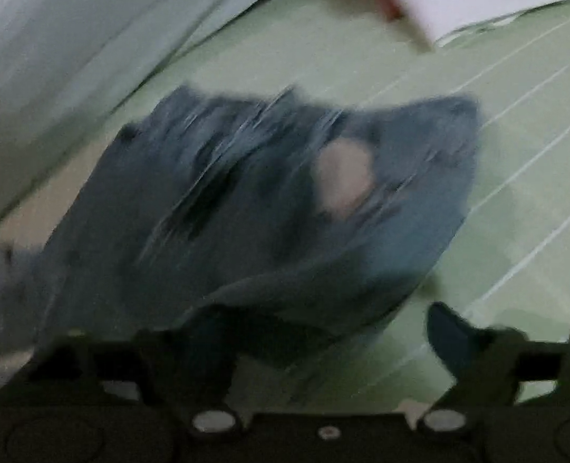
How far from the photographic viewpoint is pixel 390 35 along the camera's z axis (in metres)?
0.347

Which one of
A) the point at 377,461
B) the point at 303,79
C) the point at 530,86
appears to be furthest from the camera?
the point at 303,79

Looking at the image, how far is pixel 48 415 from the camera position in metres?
0.054

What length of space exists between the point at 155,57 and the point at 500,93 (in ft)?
1.445

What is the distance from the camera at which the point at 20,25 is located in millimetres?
337

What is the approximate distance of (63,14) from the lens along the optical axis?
1.184ft

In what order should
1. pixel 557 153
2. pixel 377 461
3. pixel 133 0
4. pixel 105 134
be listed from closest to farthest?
pixel 377 461, pixel 557 153, pixel 133 0, pixel 105 134

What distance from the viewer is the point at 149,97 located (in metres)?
0.481

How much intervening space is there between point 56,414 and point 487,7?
38.1 centimetres

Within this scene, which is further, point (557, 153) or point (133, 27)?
point (133, 27)

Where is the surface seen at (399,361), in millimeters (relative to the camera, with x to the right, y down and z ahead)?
(52, 62, 173)

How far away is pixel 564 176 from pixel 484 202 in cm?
5.6

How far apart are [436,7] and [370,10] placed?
0.131m

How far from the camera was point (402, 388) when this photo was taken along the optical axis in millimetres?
170

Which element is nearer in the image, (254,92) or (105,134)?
(254,92)

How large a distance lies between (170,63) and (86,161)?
0.186 metres

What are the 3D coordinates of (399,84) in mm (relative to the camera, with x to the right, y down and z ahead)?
(92, -121, 298)

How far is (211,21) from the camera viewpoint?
1.643ft

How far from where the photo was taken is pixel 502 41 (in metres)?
0.279

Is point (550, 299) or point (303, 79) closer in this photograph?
point (550, 299)

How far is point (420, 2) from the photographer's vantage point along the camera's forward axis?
0.948 feet

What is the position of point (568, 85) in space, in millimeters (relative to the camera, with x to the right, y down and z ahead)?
(210, -109, 225)

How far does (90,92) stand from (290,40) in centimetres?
27.8
